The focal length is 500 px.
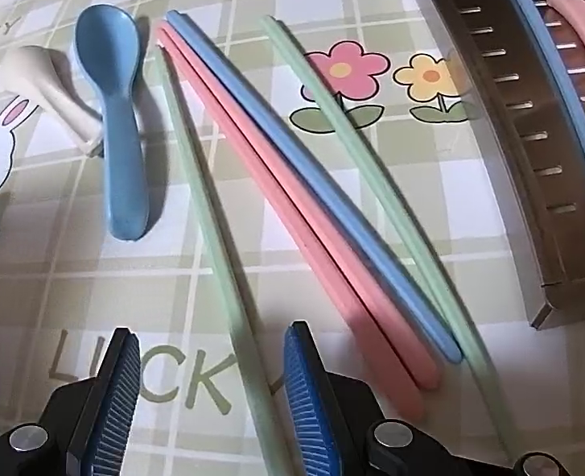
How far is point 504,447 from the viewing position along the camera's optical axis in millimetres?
127

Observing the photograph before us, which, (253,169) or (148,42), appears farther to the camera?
(148,42)

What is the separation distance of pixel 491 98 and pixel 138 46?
0.618ft

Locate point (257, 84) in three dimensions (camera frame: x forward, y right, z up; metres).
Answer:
(0.216, -0.015, 0.069)

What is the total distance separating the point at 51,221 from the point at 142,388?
94 mm

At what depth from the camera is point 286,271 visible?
0.169m

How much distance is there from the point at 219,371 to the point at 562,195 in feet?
0.437

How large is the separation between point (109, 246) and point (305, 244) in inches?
3.15

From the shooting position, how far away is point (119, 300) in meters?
0.177

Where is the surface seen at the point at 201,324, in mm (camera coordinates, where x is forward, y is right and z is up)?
(165, -30, -29)

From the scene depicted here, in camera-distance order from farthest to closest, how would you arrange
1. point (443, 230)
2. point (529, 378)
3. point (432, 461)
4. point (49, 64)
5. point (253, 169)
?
point (49, 64) → point (253, 169) → point (443, 230) → point (529, 378) → point (432, 461)

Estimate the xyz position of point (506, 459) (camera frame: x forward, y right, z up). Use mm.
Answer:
(125, 65, -63)

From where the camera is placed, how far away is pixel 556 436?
0.409 ft

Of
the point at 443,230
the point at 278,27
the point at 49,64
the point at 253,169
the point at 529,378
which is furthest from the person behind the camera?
the point at 49,64

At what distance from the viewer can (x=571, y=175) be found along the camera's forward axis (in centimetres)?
16.1

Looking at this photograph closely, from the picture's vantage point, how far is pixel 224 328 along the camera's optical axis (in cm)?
16.3

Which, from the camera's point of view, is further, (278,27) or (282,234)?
(278,27)

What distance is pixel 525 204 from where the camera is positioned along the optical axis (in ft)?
0.385

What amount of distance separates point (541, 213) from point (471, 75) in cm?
5.1

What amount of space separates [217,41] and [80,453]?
0.708ft

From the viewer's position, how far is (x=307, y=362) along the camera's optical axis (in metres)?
0.107

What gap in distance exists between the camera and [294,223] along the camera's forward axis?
172 millimetres

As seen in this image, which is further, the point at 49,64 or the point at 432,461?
the point at 49,64
